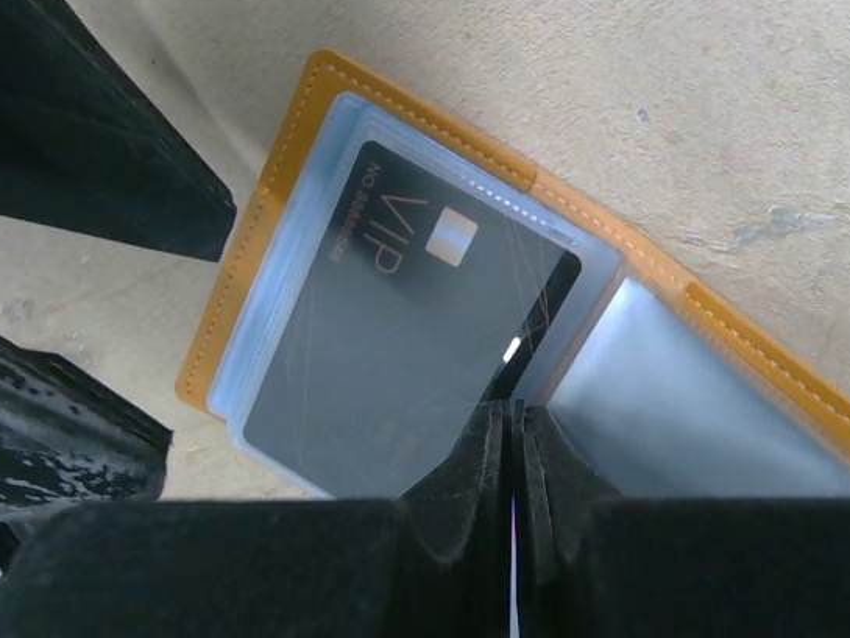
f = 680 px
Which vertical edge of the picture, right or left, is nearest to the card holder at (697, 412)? Right.
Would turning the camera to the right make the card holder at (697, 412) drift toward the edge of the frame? No.
